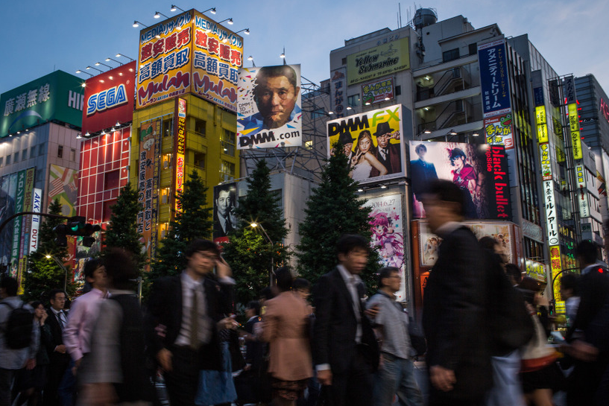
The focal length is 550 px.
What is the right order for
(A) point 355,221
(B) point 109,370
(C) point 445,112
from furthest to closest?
(C) point 445,112 > (A) point 355,221 > (B) point 109,370

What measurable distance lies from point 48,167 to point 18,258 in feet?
30.1

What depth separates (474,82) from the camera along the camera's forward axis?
42.9 meters

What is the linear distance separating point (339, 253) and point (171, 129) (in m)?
38.2

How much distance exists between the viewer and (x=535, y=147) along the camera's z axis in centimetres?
4282

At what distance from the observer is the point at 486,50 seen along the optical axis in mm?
39551

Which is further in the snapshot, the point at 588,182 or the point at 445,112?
the point at 588,182

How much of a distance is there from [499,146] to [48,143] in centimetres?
4187

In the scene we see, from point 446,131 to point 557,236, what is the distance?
37.9ft

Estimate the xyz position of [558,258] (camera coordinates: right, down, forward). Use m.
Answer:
(19.06, 4.14, 40.77)

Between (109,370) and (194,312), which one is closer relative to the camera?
(109,370)

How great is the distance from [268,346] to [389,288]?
1316 mm

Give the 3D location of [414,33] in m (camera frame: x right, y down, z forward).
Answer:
(9.27, -14.27, 46.02)

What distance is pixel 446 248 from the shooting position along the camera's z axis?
2.51m

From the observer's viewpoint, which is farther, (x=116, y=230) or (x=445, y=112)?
(x=445, y=112)

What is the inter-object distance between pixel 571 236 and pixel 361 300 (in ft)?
163

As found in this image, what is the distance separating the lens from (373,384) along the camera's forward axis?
157 inches

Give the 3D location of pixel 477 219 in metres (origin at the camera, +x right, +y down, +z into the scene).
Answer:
(10.78, 1.02, 34.01)

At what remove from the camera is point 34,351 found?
6.19 m

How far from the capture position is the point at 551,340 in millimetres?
6392

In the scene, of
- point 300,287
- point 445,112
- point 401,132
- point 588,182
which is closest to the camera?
point 300,287

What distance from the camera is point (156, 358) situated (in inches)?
147

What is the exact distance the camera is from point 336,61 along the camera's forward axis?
4876 cm
